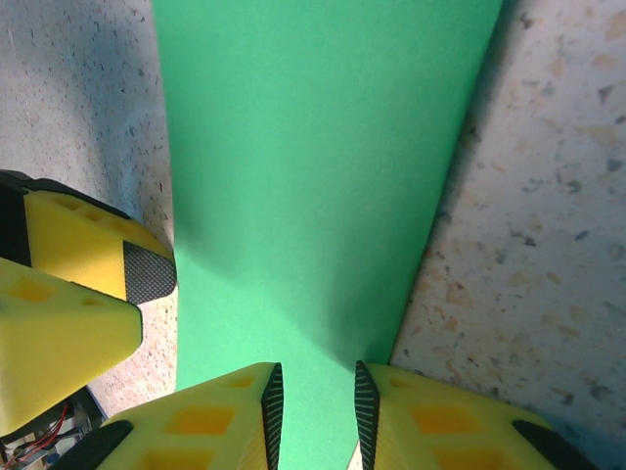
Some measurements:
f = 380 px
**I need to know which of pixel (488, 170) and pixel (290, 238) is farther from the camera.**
pixel (290, 238)

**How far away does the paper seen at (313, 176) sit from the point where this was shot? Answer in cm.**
8.8 cm

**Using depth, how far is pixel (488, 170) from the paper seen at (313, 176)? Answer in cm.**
3.9 cm

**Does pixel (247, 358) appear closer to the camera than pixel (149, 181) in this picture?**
yes

